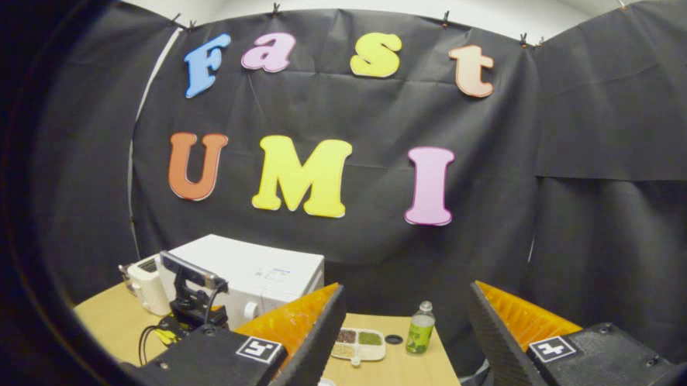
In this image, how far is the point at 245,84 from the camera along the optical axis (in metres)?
0.864

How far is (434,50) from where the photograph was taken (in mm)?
796

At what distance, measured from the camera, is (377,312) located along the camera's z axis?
855 millimetres

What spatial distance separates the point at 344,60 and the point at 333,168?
1.590ft

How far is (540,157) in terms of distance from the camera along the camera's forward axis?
72.4cm

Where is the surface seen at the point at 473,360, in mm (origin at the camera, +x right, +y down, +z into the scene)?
(579, 970, 833)

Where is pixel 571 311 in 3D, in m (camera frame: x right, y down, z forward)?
(0.728, 0.478, 0.461)

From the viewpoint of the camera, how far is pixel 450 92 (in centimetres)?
79.5

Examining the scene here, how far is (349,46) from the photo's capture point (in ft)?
2.728

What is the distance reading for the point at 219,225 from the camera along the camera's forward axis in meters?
0.907

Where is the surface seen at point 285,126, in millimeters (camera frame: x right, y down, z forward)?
(-225, -275, 878)

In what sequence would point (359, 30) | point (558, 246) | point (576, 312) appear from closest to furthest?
point (576, 312), point (558, 246), point (359, 30)

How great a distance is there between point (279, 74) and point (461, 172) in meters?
0.824

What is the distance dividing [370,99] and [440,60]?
13.79 inches

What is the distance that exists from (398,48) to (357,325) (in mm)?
1153

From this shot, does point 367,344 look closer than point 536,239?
Yes

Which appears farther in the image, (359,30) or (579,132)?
(359,30)

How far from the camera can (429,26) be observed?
779 millimetres

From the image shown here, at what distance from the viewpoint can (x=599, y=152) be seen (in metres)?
0.436

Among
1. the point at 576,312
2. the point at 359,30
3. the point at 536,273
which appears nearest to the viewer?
the point at 576,312

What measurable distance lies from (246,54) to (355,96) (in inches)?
21.66

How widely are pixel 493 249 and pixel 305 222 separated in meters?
0.712

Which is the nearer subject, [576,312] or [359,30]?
[576,312]
